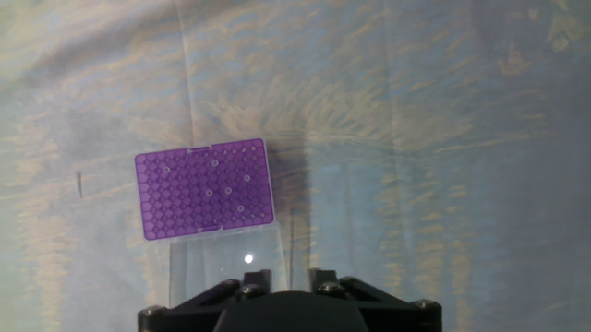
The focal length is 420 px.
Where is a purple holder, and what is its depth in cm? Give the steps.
Position in the image: (204, 184)
Edges: (141, 198), (268, 179)
Size in pixels = √((268 − 141)² + (198 − 179)²) = 128 px
Actual size ≈ 11.8 cm
Depth = focal length × actual size / size in pixels = 420 × 11.8 / 128 = 38.7 cm
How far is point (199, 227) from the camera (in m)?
0.38
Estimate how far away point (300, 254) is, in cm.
42.7
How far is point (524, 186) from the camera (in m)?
0.43
